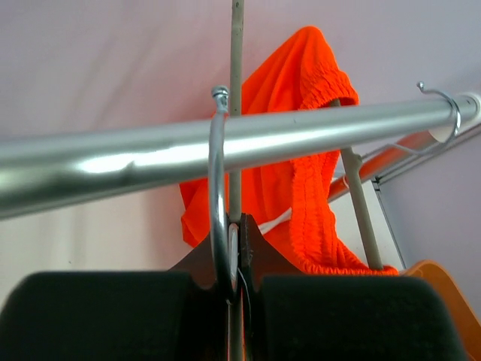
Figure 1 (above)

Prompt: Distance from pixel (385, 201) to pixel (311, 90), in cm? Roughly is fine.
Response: 81

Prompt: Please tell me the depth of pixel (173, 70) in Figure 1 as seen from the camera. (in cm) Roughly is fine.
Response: 42

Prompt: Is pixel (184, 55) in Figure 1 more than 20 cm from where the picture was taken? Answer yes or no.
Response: Yes

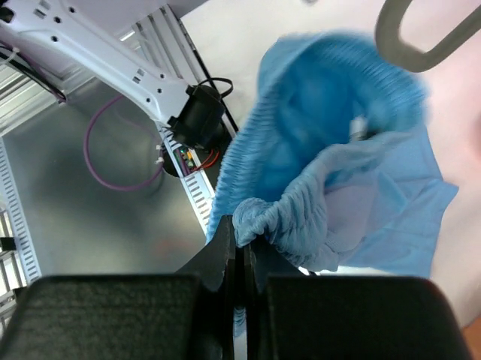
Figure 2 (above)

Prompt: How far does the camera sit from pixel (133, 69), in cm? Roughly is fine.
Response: 35

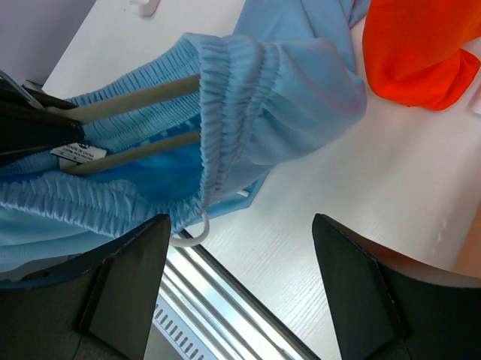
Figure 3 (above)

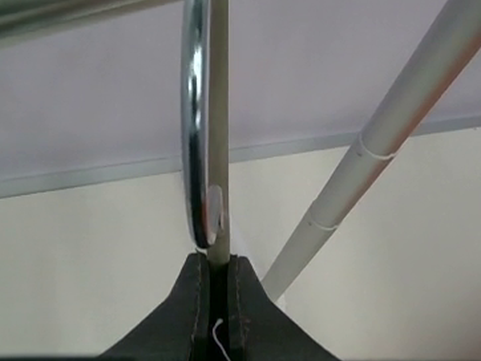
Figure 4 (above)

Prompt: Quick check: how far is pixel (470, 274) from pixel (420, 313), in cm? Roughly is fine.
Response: 9

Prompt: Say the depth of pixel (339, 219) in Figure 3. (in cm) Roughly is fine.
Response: 37

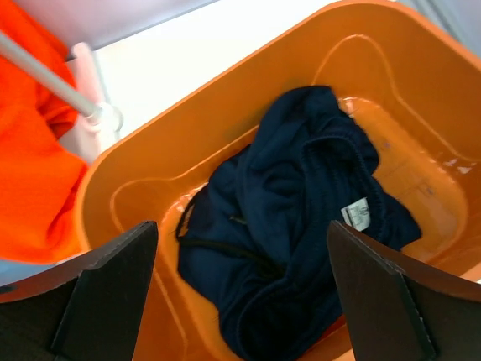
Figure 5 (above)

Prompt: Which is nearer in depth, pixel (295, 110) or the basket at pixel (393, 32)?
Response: basket at pixel (393, 32)

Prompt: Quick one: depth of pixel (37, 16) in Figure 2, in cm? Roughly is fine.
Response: 28

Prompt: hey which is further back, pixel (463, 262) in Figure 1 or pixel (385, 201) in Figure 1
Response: pixel (385, 201) in Figure 1

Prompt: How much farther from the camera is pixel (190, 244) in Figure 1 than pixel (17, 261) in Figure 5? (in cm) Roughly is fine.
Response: 17

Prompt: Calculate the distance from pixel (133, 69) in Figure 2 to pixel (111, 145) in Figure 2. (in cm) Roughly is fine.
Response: 28

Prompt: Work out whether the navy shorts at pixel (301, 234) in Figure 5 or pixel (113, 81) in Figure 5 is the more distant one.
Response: pixel (113, 81) in Figure 5

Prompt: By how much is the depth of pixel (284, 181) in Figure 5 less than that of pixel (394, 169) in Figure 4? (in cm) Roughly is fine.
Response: 33

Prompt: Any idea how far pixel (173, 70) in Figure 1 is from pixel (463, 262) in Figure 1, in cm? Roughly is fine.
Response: 87

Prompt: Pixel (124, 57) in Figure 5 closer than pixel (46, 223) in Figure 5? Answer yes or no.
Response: No

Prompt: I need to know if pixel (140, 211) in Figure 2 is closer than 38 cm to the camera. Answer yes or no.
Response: No

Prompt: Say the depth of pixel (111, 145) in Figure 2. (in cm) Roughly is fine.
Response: 58

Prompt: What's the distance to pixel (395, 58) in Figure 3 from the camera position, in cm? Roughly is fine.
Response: 27

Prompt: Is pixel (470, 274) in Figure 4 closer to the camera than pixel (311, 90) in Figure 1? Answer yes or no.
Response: No

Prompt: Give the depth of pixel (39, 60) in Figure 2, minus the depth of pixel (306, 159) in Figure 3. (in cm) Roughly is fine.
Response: 19

